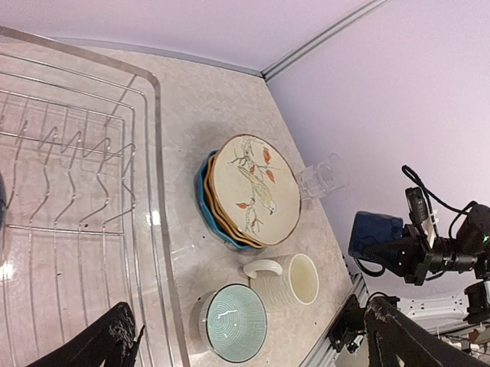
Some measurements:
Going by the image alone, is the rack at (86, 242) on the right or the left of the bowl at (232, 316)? left
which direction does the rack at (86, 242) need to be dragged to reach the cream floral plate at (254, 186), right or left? right
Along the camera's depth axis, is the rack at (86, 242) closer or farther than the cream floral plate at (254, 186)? closer
